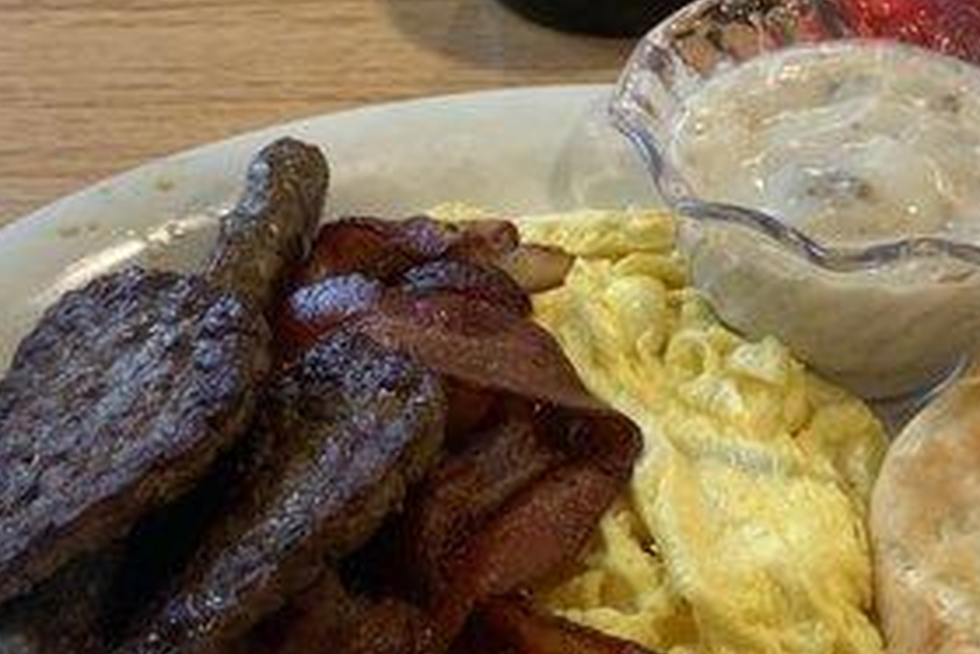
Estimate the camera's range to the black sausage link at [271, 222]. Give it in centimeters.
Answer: 51.5 cm
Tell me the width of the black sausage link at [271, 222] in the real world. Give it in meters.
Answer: 0.016 m
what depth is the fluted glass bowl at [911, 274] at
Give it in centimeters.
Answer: 50.0 cm
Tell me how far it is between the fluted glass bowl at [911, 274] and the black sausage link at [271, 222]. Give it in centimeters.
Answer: 12.4 cm
